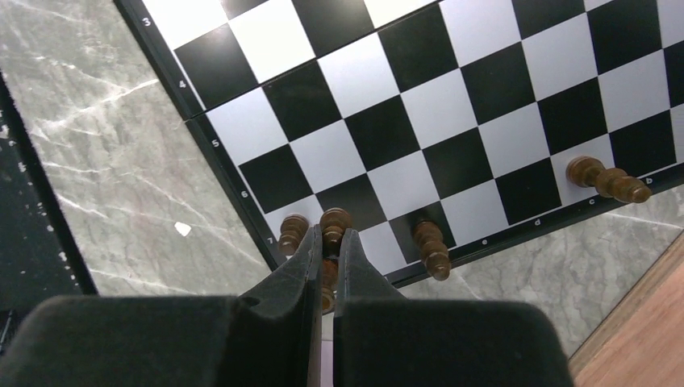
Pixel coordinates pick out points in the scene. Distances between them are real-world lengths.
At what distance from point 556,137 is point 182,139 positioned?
0.207m

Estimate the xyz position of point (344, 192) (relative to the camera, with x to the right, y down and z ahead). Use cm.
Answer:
(-0.2, 0.0, 19.6)

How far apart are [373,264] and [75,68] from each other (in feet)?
0.656

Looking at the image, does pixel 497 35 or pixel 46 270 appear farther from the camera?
pixel 46 270

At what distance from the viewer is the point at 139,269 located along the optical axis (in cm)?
23.2

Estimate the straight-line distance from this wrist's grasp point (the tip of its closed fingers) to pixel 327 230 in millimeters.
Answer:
15

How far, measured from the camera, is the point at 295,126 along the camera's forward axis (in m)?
0.184

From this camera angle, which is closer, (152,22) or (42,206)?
(152,22)

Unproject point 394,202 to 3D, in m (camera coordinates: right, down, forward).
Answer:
(0.026, 0.006, 0.197)

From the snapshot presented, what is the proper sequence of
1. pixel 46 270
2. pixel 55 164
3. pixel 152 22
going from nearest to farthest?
1. pixel 152 22
2. pixel 55 164
3. pixel 46 270

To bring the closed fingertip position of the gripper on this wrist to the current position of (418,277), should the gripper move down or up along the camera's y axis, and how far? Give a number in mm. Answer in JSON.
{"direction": "down", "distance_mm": 34}

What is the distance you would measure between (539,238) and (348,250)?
16.7 cm

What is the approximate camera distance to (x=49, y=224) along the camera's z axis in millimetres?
221

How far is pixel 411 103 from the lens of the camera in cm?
17.9

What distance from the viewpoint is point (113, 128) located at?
7.90 inches

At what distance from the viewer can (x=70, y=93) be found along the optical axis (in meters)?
0.194

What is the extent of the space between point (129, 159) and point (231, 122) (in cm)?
7.4

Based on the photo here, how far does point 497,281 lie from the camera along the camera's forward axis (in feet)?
0.768

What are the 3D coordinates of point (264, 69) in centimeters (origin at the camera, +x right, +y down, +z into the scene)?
(-4.2, -6.1, 17.4)

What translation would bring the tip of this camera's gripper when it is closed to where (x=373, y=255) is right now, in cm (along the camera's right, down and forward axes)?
(2.1, 1.9, 5.9)

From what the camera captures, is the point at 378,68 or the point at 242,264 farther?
the point at 242,264

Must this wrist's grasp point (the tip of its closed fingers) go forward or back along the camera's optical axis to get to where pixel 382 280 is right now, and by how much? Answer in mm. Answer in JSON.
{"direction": "back", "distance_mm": 61}

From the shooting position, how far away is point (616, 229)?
221 mm

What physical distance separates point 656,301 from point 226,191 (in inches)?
10.97

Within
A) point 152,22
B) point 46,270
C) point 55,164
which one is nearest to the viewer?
point 152,22

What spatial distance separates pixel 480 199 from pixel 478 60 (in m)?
0.074

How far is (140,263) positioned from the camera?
0.231 m
